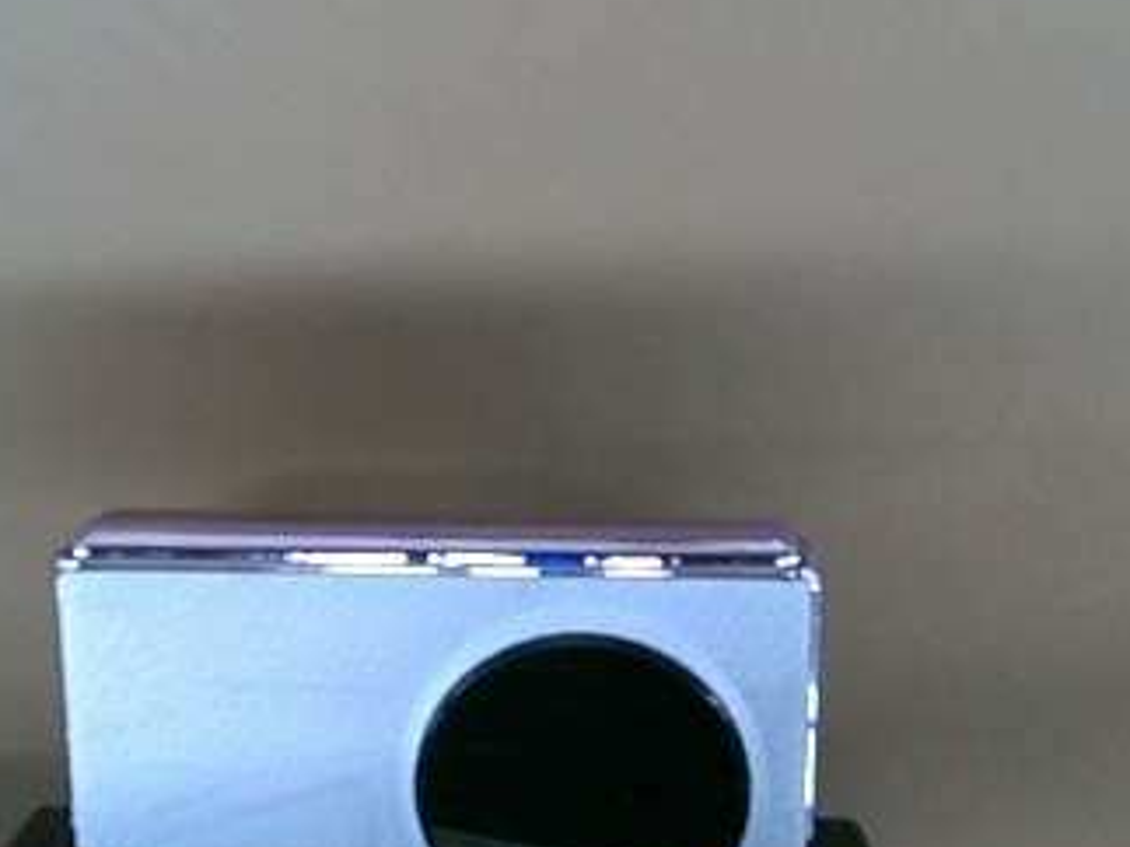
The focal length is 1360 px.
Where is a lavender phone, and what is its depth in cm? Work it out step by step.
Location: (439, 796)
Opposite edges: (78, 845), (806, 845)
Size in the image = 806 - 78 = 728 px
Real size ~ 7.0 cm
Distance = focal length * real size / size in the image = 1360 * 7.0 / 728 = 13.1 cm
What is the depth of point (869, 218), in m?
0.198
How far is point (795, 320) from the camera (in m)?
0.198
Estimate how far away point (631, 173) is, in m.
0.188
